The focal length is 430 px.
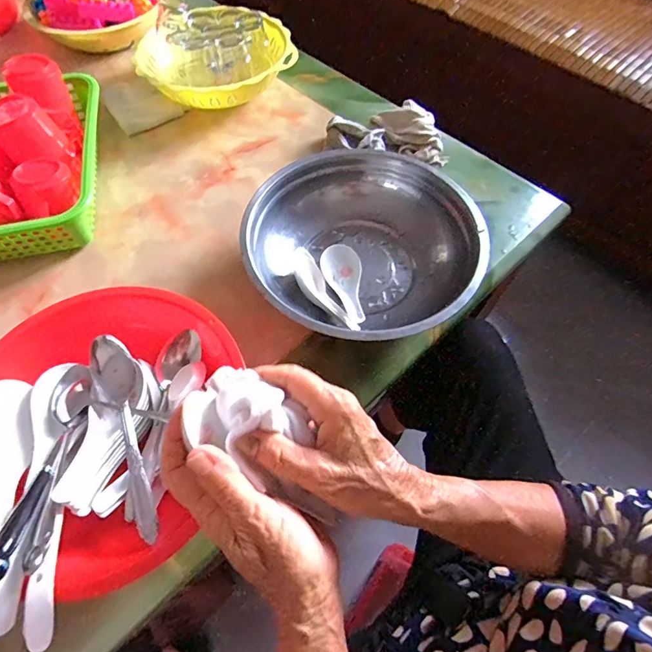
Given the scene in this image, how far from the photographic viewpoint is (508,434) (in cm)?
54.9

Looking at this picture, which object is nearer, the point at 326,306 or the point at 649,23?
the point at 326,306

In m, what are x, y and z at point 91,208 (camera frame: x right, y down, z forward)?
(-0.303, -0.153, 0.531)

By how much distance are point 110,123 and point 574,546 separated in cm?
75.5

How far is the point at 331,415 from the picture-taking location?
0.266m

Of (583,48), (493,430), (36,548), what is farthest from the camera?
(583,48)

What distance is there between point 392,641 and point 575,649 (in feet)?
0.606

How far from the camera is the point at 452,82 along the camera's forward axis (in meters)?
1.126

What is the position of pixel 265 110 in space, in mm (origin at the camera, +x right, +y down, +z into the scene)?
(-97, -344, 661)

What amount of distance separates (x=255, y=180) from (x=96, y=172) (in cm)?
22.8

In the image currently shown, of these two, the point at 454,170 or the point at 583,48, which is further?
the point at 583,48

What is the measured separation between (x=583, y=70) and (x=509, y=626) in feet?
3.257

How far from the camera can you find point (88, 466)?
356 millimetres

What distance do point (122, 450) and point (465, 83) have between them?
3.883ft

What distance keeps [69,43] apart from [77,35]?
0.020 metres

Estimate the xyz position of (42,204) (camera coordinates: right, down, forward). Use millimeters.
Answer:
(-334, -143, 479)

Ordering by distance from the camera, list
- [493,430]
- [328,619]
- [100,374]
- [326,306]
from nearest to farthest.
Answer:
[328,619]
[100,374]
[326,306]
[493,430]

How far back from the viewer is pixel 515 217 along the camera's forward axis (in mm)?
575

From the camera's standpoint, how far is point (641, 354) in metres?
0.615

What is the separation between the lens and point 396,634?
389 millimetres

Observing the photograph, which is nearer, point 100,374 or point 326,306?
point 100,374

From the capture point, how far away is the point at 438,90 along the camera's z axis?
1.189m

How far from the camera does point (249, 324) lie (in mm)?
495
